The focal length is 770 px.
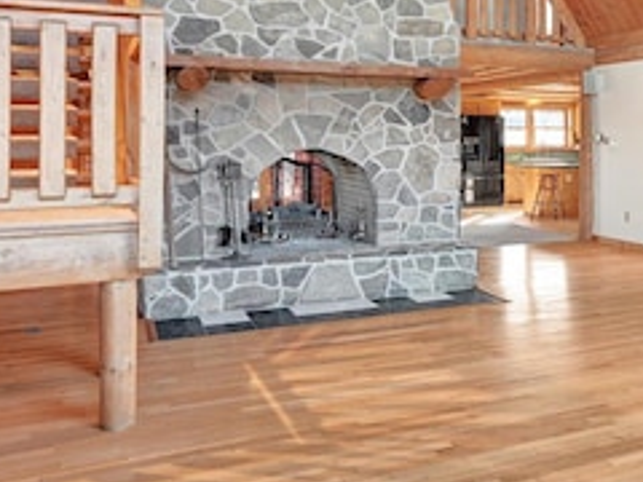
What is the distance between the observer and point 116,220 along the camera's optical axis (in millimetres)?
3557

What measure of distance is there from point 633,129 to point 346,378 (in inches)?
203

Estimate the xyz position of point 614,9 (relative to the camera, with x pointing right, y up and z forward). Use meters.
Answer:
(3.12, 2.47, 7.58)

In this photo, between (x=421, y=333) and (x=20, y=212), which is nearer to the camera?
(x=20, y=212)

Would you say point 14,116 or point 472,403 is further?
point 14,116

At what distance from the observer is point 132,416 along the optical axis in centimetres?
378

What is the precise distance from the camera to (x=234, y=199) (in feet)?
19.2

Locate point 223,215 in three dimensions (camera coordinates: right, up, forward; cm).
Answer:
(-63, 21, 584)

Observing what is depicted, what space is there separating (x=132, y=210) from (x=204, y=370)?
121 cm

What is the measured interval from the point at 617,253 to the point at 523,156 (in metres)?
4.71

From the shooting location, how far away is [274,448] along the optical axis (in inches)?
134

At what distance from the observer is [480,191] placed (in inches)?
492

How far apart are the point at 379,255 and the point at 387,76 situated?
1356 millimetres

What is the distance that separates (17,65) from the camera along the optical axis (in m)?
5.84

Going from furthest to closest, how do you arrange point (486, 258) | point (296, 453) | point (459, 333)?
point (486, 258) → point (459, 333) → point (296, 453)

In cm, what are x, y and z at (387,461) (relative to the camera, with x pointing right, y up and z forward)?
(29, -85, 316)

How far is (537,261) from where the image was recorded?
742cm

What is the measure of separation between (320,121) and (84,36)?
246 cm

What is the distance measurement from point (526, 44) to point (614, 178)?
5.99ft

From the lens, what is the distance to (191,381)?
14.2 ft

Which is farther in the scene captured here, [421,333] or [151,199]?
[421,333]

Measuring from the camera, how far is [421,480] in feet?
9.74

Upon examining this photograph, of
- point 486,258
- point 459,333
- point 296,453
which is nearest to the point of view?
point 296,453
